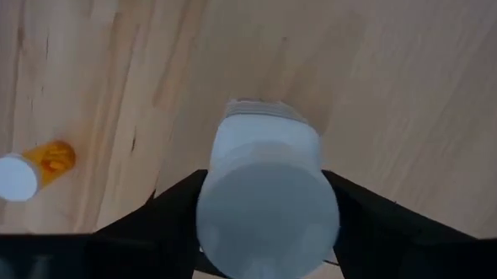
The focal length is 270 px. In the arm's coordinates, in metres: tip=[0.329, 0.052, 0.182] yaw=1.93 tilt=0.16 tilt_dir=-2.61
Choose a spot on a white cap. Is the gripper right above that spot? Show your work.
White cap: at (266, 206)
Spot straight below the gripper: (267, 184)
Offset right in the image ~ -0.003 m
Offset up in the image ~ 0.007 m (as if seen from straight overhead; perspective puts the point's pixel below the landing spot)
Image right, in the arm's axes = (cos(yaw), sin(yaw)) = (cos(1.93), sin(1.93)) = (-0.352, 0.936)
Image up, in the arm's axes = (-sin(yaw), cos(yaw)) = (-0.936, -0.352)
Move = offset right * image right + offset up * image up = -0.003 * (-0.352, 0.936) + 0.007 * (-0.936, -0.352) = (-0.005, -0.005) m
Target = tip + move = (0.329, 0.052) + (-0.005, -0.005) = (0.324, 0.047) m
Length of the move = sqrt((-0.005)**2 + (-0.005)**2) = 0.007 m
Lined up (within 0.02 m)? 0.007 < 0.02, so yes
